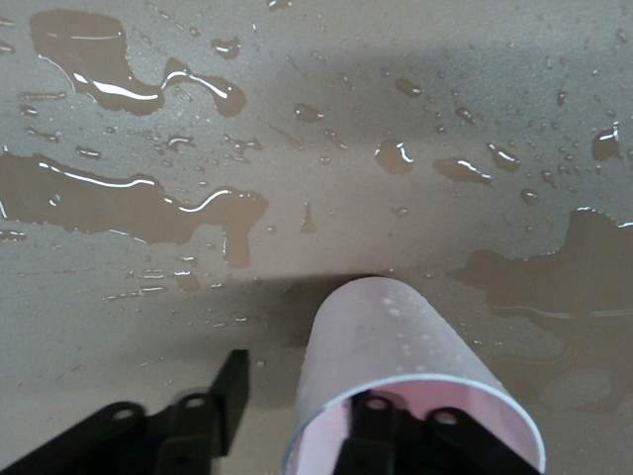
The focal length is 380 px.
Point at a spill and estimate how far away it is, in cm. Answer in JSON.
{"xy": [458, 168], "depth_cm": 16.4}
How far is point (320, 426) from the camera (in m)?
0.143
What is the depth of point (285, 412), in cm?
21.0
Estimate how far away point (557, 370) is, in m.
0.203
